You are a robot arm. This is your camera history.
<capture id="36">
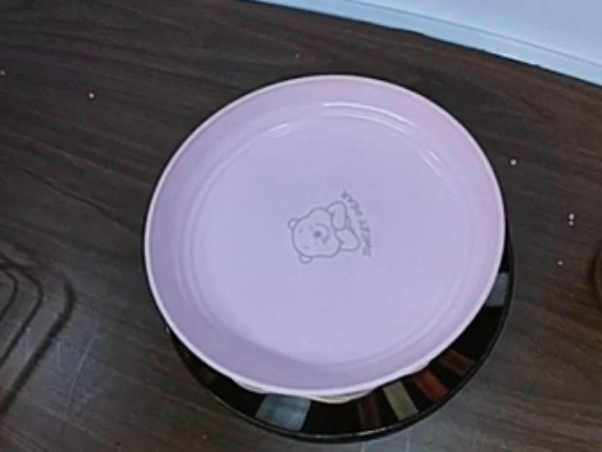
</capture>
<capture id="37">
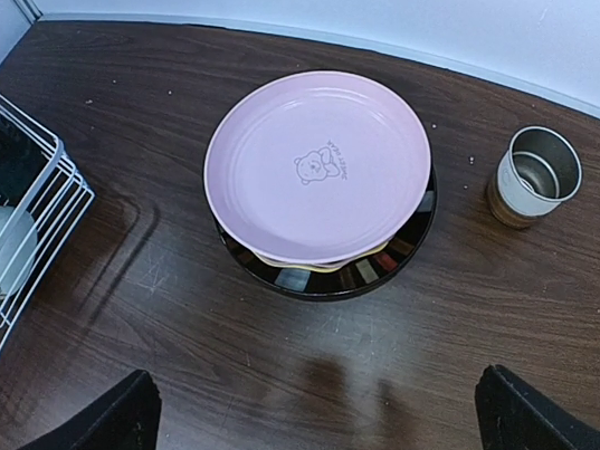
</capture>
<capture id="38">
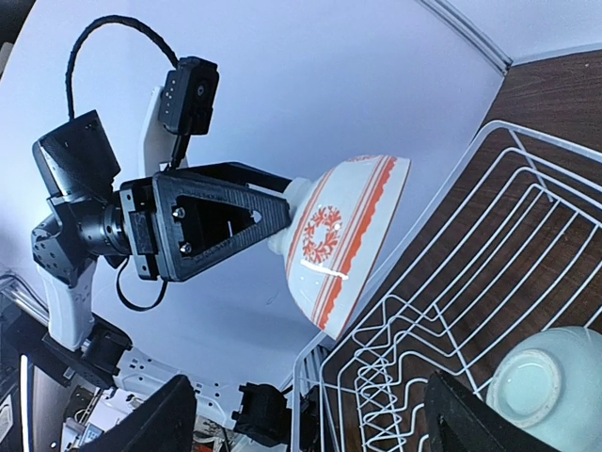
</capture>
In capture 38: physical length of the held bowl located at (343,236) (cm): 8
